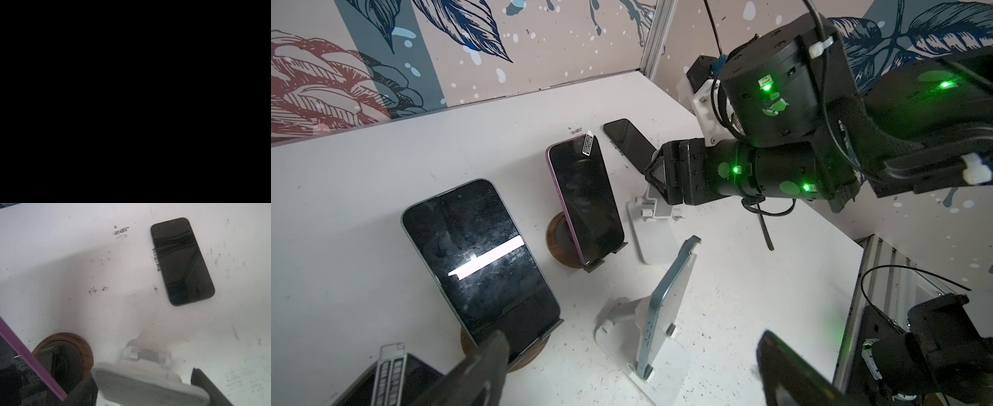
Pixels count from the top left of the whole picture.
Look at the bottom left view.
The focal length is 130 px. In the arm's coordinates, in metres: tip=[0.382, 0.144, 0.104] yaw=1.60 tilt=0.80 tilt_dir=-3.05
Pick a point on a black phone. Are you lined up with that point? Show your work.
Black phone: pixel (183, 261)
Where the gripper would land, going straight down: (148, 362)
Gap right in the image: about 0.059 m
Gap up in the image: about 0.144 m
Image right, in the arm's axes = (cos(yaw), sin(yaw)) = (cos(1.60), sin(1.60)) = (-0.029, 1.000)
Image up, in the arm's axes = (-sin(yaw), cos(yaw)) = (-1.000, -0.029)
Move = gap right * image right + gap up * image up = 0.059 * (-0.029, 1.000) + 0.144 * (-1.000, -0.029) = (-0.146, 0.055) m
Target = tip + move = (0.382, 0.144) + (-0.146, 0.055) = (0.236, 0.199) m
Length of the move = sqrt((-0.146)^2 + 0.055^2) = 0.156 m
Lined up (within 0.02 m)? 0.156 >= 0.02, so no
